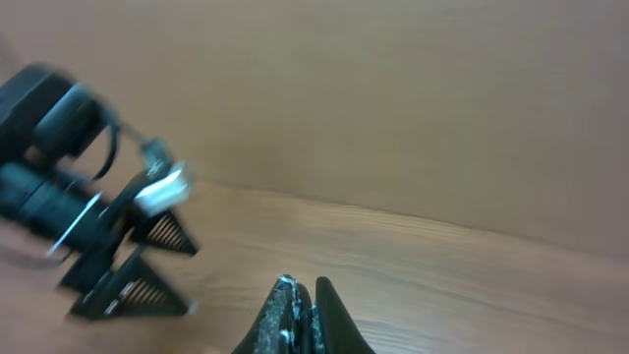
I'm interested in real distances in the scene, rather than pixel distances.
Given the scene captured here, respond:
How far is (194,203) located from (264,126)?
0.294 meters

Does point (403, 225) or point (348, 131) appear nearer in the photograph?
point (348, 131)

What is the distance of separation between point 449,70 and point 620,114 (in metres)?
0.256

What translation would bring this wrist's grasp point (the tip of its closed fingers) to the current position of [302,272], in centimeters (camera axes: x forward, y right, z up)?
(55.4, -1.9, -16.3)

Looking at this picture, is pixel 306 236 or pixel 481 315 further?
pixel 306 236

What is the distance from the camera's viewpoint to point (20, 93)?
9.52 inches

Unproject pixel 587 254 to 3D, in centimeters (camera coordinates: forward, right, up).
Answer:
(63.8, 55.7, -15.9)

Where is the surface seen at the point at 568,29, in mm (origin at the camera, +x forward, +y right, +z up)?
(416, 338, 192)

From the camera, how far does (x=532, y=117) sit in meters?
0.508

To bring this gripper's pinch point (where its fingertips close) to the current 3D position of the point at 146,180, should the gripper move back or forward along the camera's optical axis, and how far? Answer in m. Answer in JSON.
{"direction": "forward", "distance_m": 0.187}

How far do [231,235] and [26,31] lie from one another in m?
0.620

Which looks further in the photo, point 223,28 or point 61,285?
point 223,28

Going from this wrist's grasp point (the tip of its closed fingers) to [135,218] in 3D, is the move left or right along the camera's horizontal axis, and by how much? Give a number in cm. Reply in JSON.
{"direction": "left", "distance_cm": 16.6}

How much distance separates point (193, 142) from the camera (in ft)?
2.535

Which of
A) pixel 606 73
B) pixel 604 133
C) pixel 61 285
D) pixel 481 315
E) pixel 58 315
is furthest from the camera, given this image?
pixel 58 315

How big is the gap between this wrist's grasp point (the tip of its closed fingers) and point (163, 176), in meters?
0.231

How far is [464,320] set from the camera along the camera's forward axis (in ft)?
1.846

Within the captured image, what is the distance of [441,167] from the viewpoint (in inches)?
24.63

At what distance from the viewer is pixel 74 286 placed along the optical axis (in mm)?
251

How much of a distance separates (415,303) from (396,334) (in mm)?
70

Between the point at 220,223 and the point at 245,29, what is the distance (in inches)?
17.06

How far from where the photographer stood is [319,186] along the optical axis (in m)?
0.757

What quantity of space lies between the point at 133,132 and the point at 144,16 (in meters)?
0.320

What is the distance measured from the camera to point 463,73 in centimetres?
49.1

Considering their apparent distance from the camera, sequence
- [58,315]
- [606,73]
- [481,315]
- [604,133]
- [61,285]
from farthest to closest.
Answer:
[58,315] → [481,315] → [604,133] → [606,73] → [61,285]

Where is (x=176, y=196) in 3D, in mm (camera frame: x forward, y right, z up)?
(287, -122, -19)

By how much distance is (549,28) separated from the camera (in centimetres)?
41.9
